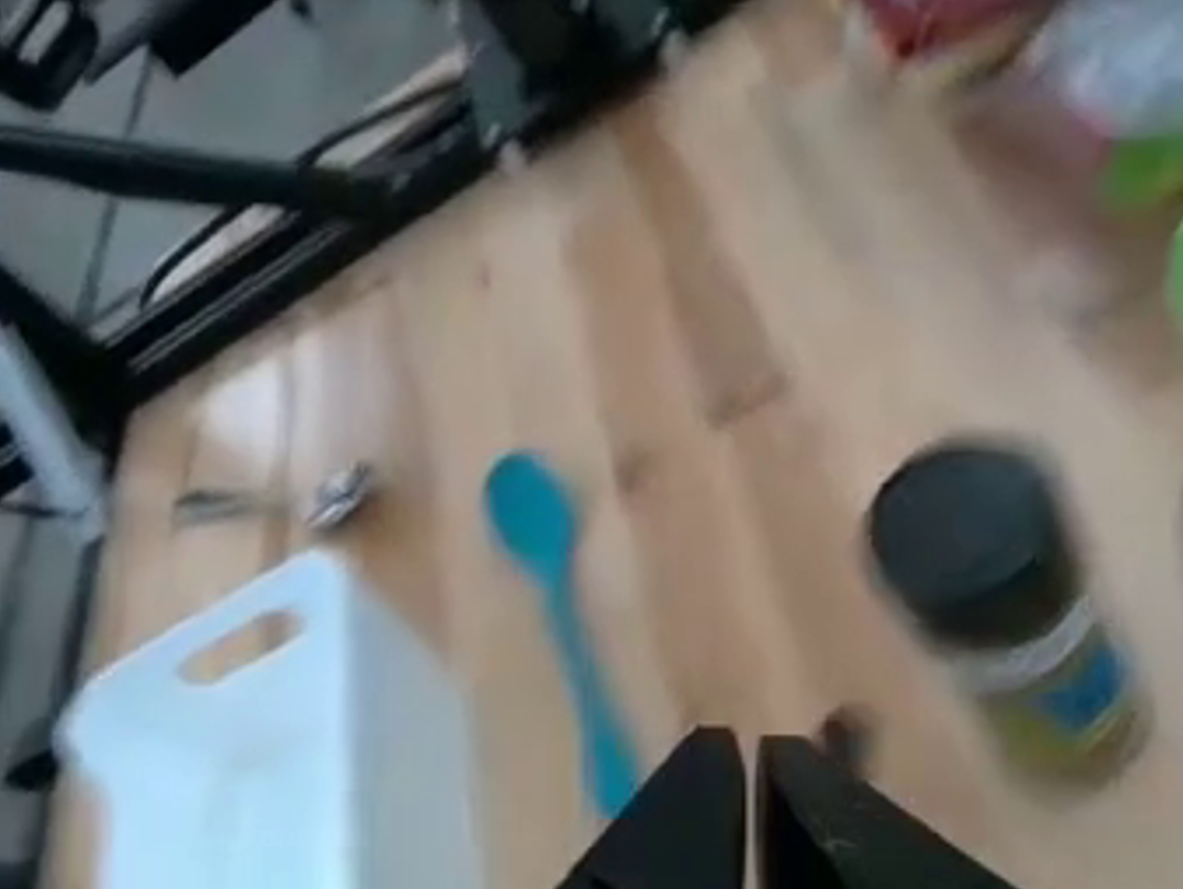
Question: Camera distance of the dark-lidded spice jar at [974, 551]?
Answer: Roughly 9.4 inches.

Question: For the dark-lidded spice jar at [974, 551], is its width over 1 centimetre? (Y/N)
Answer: Y

